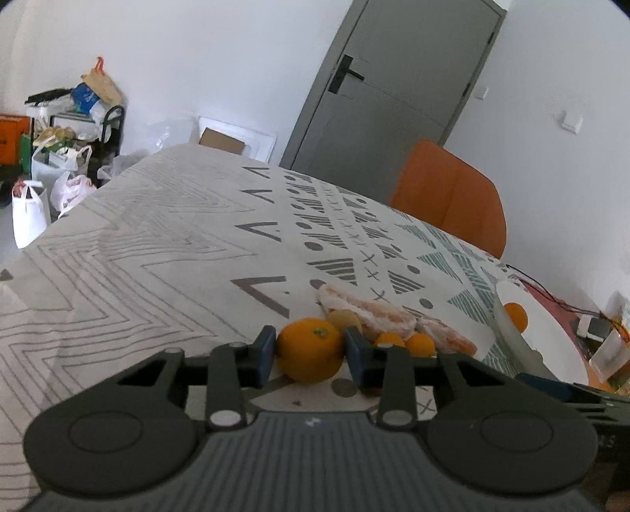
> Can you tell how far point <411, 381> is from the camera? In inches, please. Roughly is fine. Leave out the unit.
3
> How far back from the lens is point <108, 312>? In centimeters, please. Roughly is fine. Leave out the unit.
14
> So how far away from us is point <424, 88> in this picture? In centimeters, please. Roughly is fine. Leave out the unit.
141
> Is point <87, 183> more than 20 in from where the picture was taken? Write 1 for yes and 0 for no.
1
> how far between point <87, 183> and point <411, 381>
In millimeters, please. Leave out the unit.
1464
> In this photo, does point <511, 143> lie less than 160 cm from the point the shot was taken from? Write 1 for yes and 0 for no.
1
